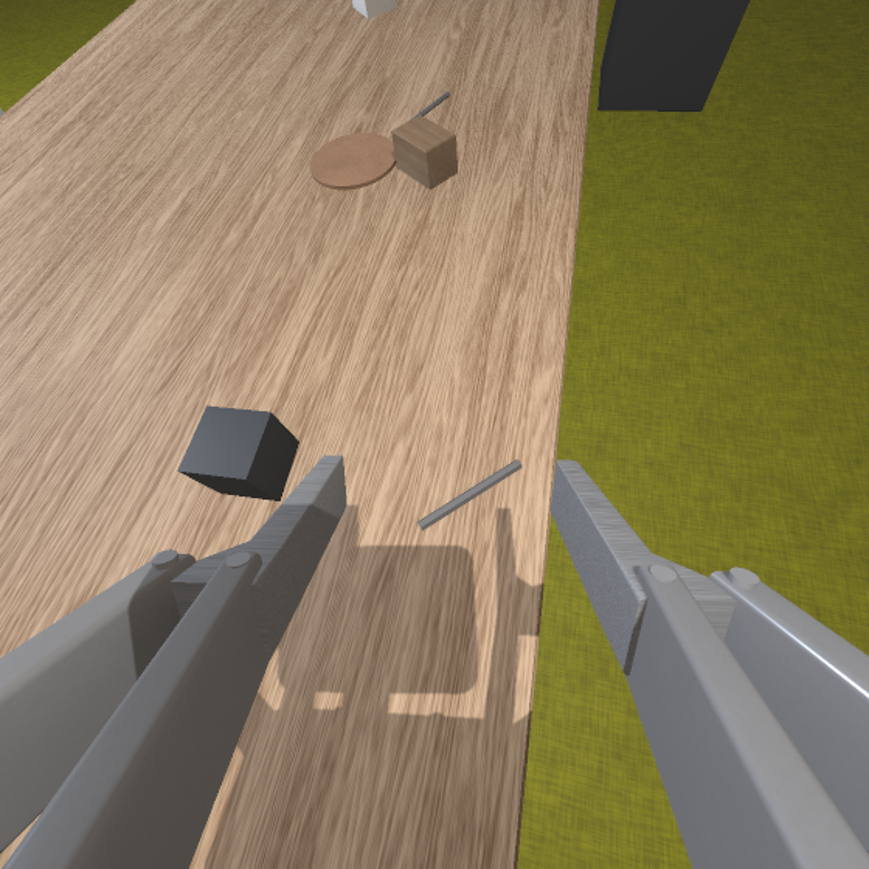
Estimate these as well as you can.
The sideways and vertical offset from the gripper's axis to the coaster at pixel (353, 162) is 10.9cm left and 19.3cm up.
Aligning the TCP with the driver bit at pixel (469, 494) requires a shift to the right.
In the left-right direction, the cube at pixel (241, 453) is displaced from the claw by 12.5cm left.
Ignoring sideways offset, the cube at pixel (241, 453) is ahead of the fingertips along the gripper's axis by 9.2cm.
